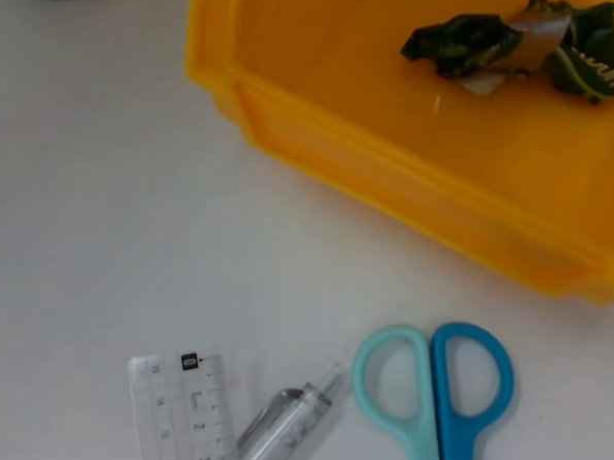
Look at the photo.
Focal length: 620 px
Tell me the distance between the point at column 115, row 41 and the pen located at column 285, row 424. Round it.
roughly 16 centimetres
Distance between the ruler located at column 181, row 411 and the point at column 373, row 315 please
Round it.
roughly 7 centimetres
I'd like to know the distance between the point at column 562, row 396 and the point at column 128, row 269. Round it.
roughly 16 centimetres
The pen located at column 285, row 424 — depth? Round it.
roughly 21 centimetres
